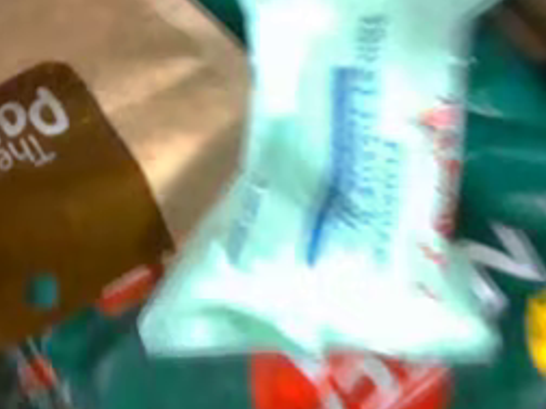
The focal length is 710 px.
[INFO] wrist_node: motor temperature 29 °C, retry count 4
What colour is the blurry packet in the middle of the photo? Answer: Pale mint green
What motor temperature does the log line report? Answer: 29 °C
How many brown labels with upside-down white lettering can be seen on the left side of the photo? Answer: There is one brown label.
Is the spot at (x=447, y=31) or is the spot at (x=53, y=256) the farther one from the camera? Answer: The spot at (x=53, y=256) is the more distant one.
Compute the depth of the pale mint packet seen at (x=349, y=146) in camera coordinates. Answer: I'd estimate 16.0 centimetres.
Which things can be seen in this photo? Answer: A pale packet, a tan and brown package, a dark green surface, and red and yellow patches
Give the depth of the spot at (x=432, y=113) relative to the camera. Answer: It's about 15.2 centimetres away.
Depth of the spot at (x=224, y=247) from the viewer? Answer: Looks like 17.0 centimetres.
